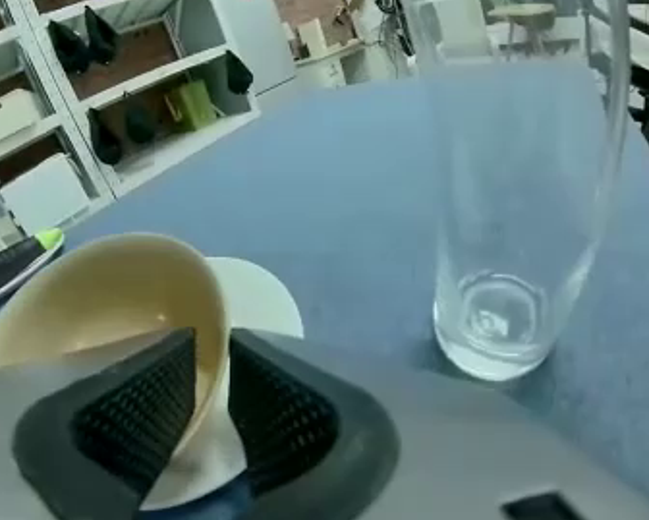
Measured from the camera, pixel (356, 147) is 32.8 cm away.
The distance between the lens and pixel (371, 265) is 19.1 cm.
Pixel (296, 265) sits 20.2 cm from the camera.
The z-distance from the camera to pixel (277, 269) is 20.3 cm.
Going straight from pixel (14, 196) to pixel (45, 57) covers 59.0 cm.
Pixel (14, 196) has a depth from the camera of 63.9 cm.
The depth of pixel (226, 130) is 138.2 cm.
